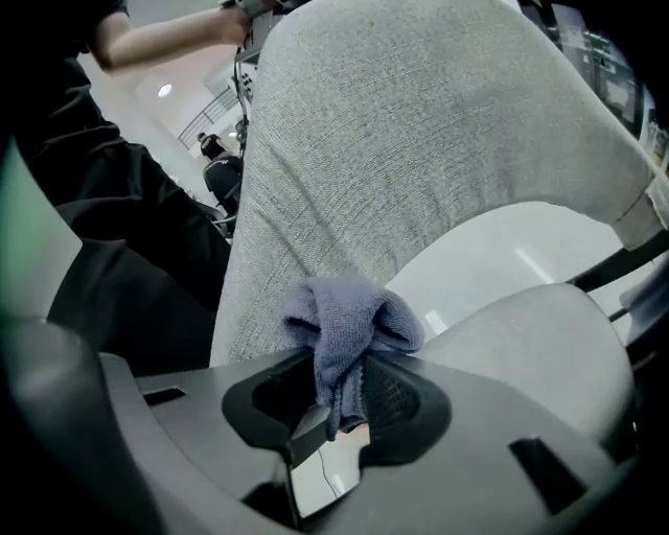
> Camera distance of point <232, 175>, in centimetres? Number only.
122.5
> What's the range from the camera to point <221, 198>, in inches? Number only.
53.6
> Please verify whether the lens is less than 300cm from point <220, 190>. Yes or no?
yes
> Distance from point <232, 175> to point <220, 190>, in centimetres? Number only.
22.3
